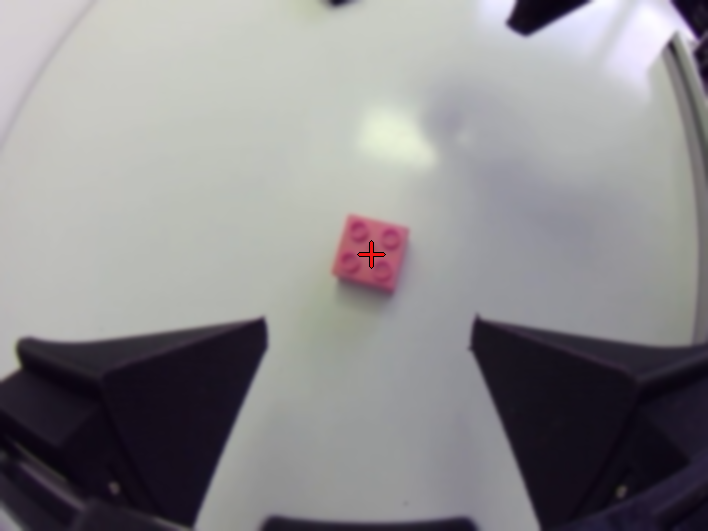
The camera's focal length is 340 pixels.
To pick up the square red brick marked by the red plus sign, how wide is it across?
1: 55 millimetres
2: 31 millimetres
2: 31 millimetres
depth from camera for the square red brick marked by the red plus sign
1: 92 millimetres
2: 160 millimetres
2: 160 millimetres
